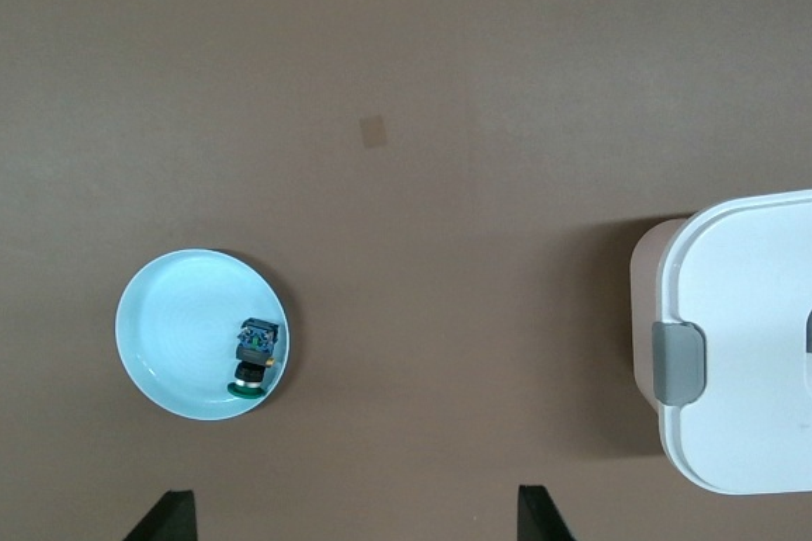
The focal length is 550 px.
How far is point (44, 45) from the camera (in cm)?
54.4
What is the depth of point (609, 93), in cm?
52.6
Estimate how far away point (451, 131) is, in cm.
53.9
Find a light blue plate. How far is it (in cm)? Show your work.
Pixel: (186, 305)
Edge pixels: (144, 393), (260, 276)
Span in pixels = sqrt((260 - 144)^2 + (393 - 276)^2) = 165 px
Actual span ≈ 18.4 cm
Depth = focal length * actual span / span in pixels = 550 * 18.4 / 165 = 61.3 cm
